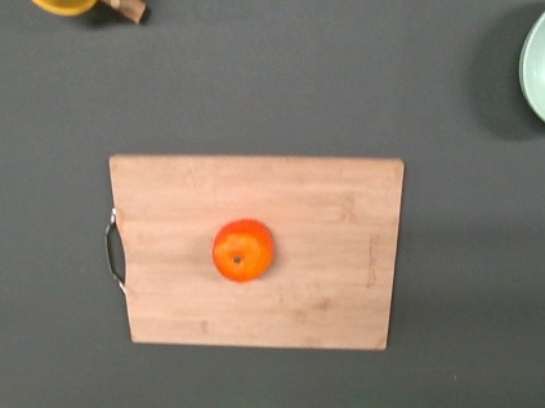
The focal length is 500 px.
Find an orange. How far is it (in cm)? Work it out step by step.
Pixel: (242, 247)
Endpoints: (243, 219), (243, 281)
Size in pixels = 281 - 219 = 62 px
Physical size: about 7.0 cm
Distance from the camera = focal length * physical size / size in pixels = 500 * 7.0 / 62 = 56.5 cm
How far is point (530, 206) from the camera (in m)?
0.574
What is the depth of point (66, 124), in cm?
55.9
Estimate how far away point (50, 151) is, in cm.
57.2
